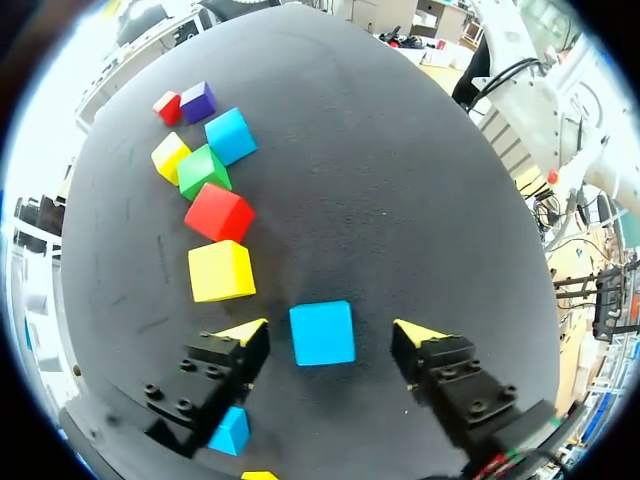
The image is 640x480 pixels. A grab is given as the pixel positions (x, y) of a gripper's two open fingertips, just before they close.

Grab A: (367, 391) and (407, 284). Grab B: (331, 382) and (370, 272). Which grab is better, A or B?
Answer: B

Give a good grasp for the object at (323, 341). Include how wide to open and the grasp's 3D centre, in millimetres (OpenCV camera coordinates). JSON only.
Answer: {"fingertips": [[281, 331], [368, 321]], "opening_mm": 52, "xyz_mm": [-3, 49, 118]}

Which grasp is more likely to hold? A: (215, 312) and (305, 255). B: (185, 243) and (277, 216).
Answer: B

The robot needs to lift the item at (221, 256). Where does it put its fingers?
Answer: [[184, 210], [266, 195]]

